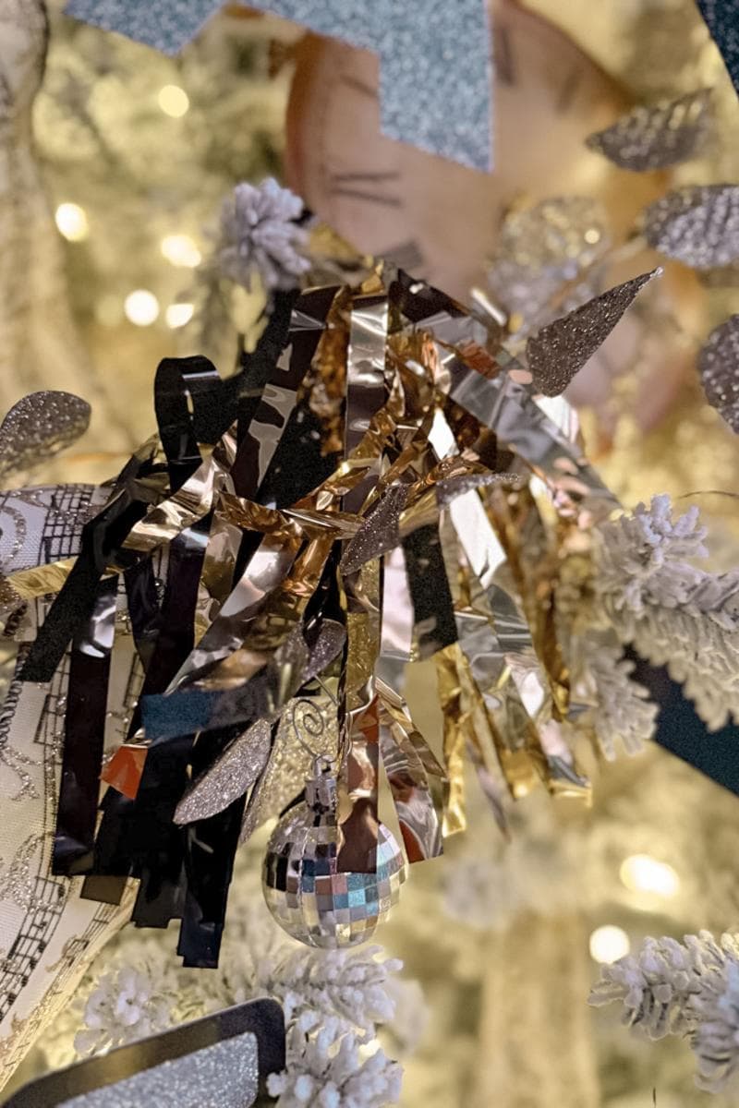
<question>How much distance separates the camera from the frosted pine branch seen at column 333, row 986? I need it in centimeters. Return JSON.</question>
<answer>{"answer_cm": 35.3}</answer>
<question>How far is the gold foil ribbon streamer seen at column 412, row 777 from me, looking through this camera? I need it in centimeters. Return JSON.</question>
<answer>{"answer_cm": 35.7}</answer>
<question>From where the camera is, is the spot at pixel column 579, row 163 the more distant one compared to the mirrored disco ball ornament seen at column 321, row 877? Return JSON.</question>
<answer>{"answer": true}</answer>
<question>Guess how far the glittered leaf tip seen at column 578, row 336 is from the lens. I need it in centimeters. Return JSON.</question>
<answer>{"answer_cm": 34.3}</answer>
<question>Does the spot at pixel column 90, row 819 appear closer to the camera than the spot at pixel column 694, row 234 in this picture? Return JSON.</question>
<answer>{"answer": true}</answer>
